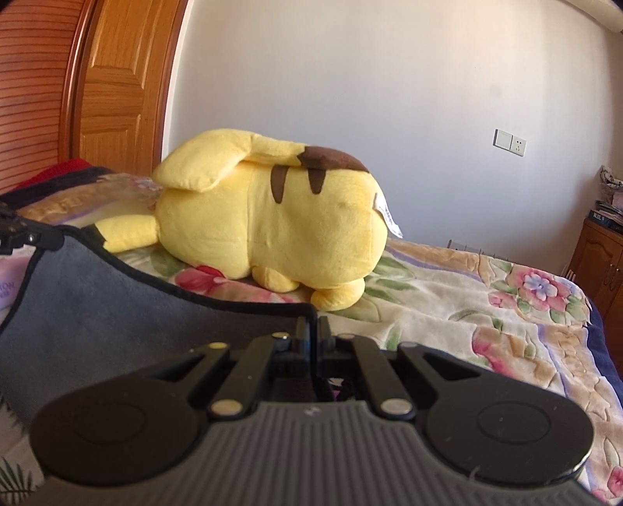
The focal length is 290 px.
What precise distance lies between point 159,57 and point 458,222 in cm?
189.5

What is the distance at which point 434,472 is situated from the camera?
0.117ft

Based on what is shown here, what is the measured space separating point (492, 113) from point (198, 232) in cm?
133.4

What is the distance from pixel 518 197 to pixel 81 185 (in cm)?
170.4

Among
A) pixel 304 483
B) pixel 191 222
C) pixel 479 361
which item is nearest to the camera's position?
pixel 304 483

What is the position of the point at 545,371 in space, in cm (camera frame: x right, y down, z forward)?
(35.7, 17.9, 30.6)

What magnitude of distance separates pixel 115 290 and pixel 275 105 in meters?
1.387

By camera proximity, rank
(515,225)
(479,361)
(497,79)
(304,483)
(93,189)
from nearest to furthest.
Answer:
(304,483) → (479,361) → (93,189) → (497,79) → (515,225)

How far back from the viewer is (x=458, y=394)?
5.6 centimetres

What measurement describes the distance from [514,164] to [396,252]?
100.5 cm

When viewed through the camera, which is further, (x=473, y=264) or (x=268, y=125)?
(x=268, y=125)

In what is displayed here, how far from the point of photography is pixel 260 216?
40.3 centimetres

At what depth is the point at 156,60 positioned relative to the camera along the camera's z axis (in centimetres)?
121.2

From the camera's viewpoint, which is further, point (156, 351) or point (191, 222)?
point (191, 222)

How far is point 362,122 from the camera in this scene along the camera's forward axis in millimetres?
1239

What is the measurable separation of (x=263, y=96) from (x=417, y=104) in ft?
2.518

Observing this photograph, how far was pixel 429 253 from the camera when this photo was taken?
60.3cm

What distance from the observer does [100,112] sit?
1016mm

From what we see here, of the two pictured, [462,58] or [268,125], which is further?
[268,125]

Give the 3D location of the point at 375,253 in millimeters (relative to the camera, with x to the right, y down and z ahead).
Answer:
(86, -2, 388)

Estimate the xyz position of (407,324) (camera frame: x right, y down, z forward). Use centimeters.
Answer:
(13.5, 9.9, 38.8)

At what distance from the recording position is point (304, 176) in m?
0.397

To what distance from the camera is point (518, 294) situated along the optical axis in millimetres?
510
